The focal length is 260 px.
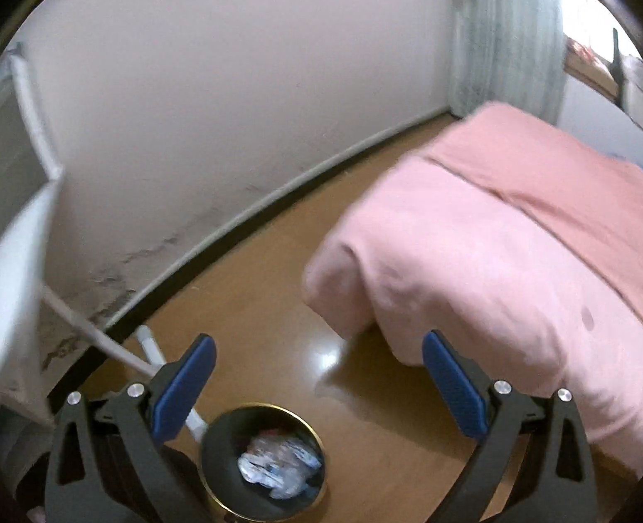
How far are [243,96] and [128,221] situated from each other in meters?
0.531

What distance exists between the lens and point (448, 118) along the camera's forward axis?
192.1 centimetres

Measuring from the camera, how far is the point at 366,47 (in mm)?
879

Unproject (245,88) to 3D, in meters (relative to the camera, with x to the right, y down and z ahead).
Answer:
(-0.242, -0.554, 0.656)

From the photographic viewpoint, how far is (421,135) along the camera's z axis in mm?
1698

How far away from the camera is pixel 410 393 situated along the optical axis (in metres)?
0.592

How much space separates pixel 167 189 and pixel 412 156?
70.3 centimetres

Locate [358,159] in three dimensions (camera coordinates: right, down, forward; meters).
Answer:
(0.203, -0.566, 1.337)

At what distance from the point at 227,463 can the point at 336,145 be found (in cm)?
126.0

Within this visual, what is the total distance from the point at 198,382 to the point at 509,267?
406 mm

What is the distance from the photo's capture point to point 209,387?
0.643 meters

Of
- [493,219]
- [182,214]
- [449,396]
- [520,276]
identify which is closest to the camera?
[449,396]

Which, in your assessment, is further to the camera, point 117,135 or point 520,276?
point 117,135

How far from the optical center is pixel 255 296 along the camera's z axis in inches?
33.59

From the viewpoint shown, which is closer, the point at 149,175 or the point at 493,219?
the point at 493,219

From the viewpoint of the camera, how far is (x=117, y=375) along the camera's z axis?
2.170 feet

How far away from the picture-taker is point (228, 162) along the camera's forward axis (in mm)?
784

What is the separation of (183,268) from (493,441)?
99.0cm

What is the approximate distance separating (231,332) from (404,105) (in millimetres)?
1591

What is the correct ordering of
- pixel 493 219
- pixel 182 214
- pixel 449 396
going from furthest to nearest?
pixel 182 214, pixel 493 219, pixel 449 396

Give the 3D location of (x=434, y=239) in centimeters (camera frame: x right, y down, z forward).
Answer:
(17.0, -3.3, 35.8)

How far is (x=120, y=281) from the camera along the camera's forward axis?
0.661 meters

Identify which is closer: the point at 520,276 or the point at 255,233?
the point at 520,276
